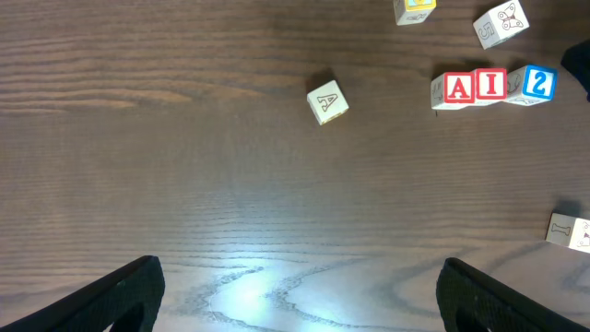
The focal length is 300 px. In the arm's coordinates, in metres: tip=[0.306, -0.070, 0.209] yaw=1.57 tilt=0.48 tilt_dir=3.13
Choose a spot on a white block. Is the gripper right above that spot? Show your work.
White block: at (568, 231)
Spot straight below the gripper: (294, 202)
Gap right in the picture ~ 0.265 m
Gap up in the picture ~ -0.024 m
Picture right, in the arm's axes = (cos(yaw), sin(yaw)) = (cos(1.57), sin(1.57)) = (0.001, 1.000)
Picture up, in the arm's axes = (-sin(yaw), cos(yaw)) = (-1.000, 0.001)
Move = gap right * picture right + gap up * picture up = 0.265 * (0.001, 1.000) + (-0.024) * (-1.000, 0.001) = (0.024, 0.265) m
Target = tip + move = (0.306, -0.070) + (0.024, 0.265) = (0.330, 0.195) m
Length of the move = sqrt(0.024**2 + 0.265**2) = 0.266 m
Lined up (within 0.02 m)? 0.266 >= 0.02, so no
